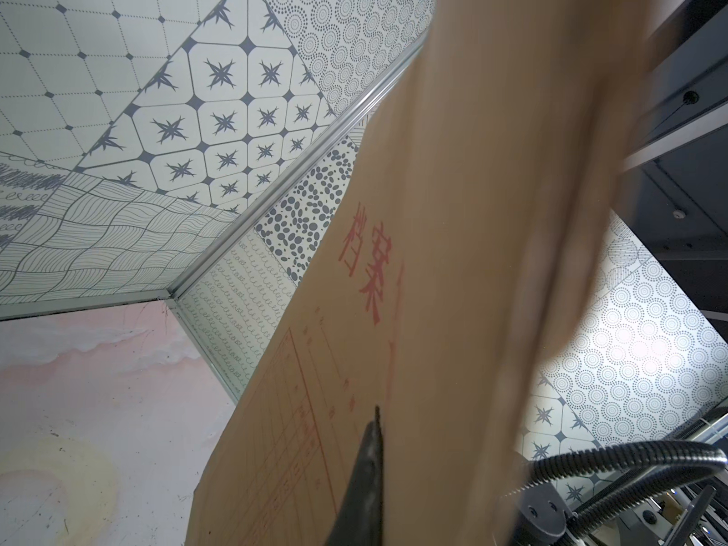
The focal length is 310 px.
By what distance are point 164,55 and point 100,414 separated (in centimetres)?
52.0

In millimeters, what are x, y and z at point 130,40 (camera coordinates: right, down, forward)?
(-263, -248, 362)

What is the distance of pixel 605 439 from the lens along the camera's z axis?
66.6 cm

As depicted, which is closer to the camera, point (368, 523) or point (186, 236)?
point (368, 523)

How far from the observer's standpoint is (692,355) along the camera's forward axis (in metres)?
0.62

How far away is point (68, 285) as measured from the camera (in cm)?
60.3

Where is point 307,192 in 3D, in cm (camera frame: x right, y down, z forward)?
(-14.2, -19.6, 80.4)

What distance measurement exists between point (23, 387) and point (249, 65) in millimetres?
554

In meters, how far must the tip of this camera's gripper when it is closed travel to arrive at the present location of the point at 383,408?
0.01

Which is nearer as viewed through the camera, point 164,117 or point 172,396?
point 164,117

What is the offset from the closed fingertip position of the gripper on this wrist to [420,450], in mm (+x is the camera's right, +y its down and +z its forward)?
(6, -10, -25)

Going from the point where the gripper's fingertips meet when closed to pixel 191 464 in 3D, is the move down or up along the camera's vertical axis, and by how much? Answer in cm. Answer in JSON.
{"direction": "down", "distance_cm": 27.9}

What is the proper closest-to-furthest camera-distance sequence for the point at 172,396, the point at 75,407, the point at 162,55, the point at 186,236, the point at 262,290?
the point at 162,55
the point at 75,407
the point at 172,396
the point at 186,236
the point at 262,290

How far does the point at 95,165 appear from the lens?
45.3cm

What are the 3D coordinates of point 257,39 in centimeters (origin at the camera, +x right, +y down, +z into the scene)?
(-15.6, -32.5, 45.9)

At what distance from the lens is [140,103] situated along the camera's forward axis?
0.42 meters

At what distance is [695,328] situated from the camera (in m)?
0.61

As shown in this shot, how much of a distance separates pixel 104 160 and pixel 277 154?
1.076 ft

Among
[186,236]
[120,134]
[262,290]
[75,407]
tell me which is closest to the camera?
[120,134]

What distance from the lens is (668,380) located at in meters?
0.63

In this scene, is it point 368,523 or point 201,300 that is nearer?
point 368,523

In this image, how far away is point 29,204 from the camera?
0.43 meters

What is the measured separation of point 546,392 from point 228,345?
80.9 cm

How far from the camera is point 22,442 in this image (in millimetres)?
442

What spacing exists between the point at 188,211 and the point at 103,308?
0.803 feet

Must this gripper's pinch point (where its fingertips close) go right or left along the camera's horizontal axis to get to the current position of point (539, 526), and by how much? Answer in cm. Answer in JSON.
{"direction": "right", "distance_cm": 11.2}

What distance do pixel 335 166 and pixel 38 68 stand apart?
527 millimetres
